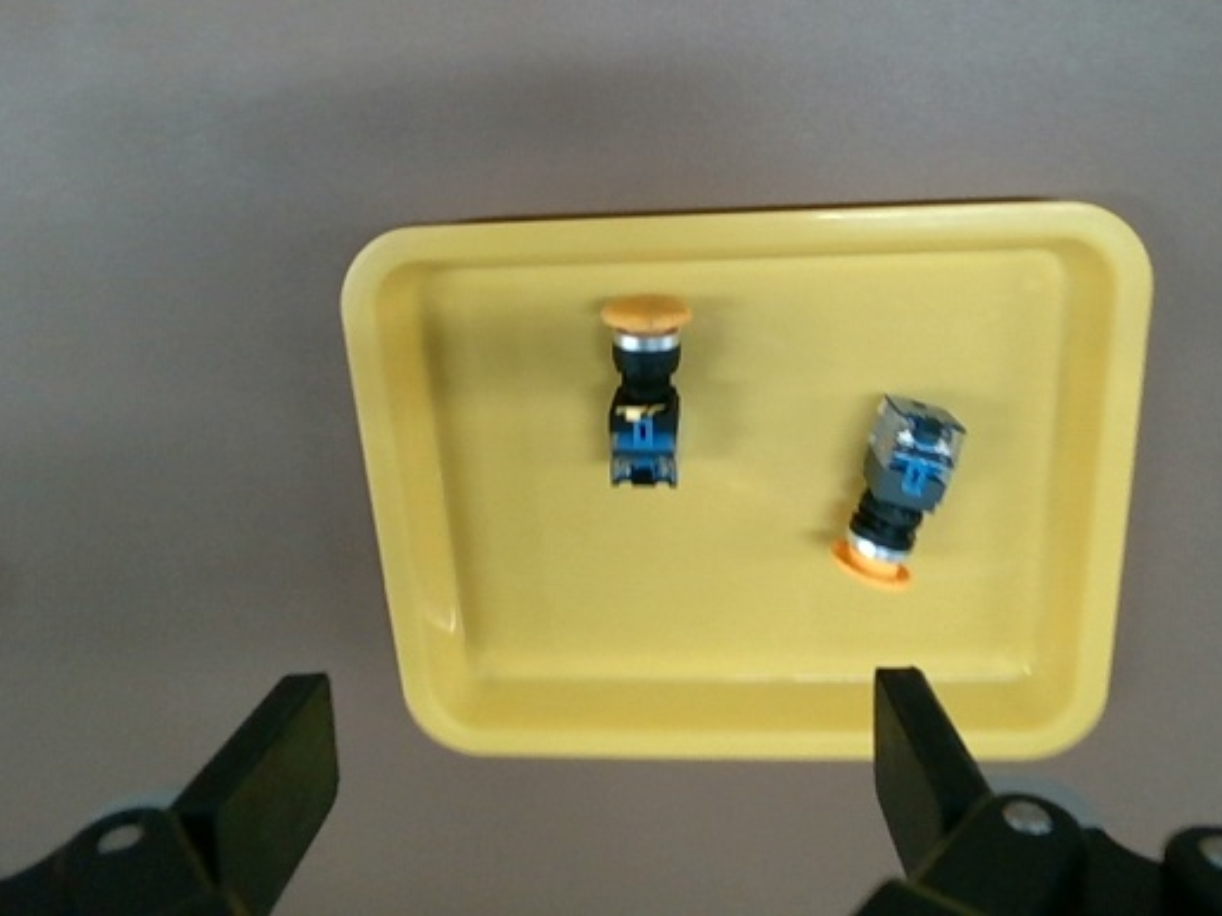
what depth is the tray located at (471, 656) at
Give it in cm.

47.2

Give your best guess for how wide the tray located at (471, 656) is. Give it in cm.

33.3

